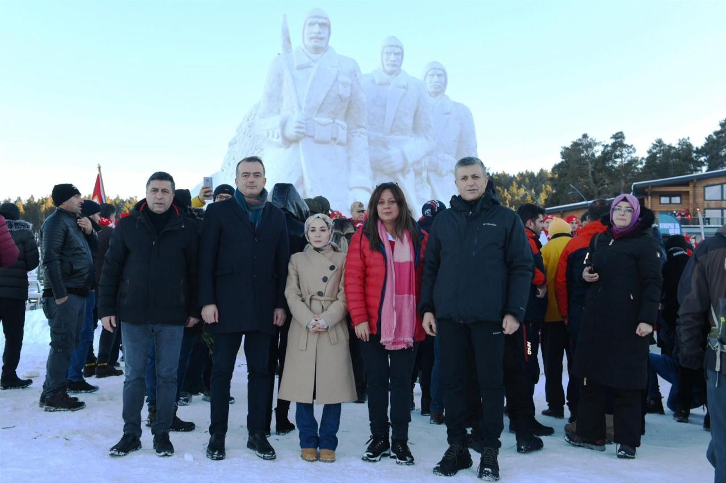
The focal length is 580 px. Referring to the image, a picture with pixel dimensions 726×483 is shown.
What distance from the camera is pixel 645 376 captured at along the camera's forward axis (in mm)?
3830

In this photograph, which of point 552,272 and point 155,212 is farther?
point 552,272

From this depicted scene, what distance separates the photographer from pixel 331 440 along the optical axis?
3.65 meters

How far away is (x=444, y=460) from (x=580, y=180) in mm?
43168

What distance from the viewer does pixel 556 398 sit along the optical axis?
4984 millimetres

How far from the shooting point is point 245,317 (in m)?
3.66

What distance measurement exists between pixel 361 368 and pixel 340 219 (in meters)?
1.66

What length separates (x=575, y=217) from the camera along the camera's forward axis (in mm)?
9320

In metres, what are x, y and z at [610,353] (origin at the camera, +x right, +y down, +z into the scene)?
(1.66, 0.75, 3.88)

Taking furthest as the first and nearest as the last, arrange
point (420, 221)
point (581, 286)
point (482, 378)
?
point (420, 221) > point (581, 286) > point (482, 378)

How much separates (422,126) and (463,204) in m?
13.4

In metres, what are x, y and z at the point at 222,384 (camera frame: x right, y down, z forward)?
(-0.89, 0.91, 3.67)

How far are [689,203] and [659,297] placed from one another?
89.5 ft

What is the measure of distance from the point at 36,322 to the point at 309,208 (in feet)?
18.8

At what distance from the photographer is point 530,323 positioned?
454 cm

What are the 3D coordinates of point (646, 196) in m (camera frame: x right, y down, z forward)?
(13.65, -2.15, 27.88)

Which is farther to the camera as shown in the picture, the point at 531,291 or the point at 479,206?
the point at 531,291

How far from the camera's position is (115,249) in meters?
3.74

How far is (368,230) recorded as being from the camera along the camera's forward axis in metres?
3.82

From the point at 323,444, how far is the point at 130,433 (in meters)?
1.22

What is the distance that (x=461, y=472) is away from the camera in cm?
348

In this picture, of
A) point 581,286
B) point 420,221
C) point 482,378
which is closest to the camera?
point 482,378

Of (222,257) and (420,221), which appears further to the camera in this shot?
(420,221)
